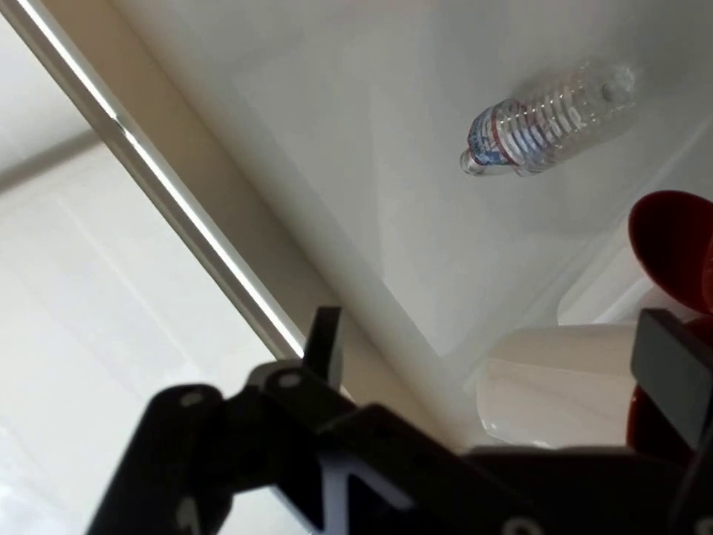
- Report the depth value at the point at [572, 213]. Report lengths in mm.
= 534
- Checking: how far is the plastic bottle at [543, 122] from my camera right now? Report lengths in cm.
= 43.1
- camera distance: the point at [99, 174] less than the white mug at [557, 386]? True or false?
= False
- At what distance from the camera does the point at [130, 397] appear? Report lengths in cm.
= 102.3
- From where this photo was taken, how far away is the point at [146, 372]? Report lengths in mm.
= 1038
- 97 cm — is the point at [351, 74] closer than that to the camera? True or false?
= True
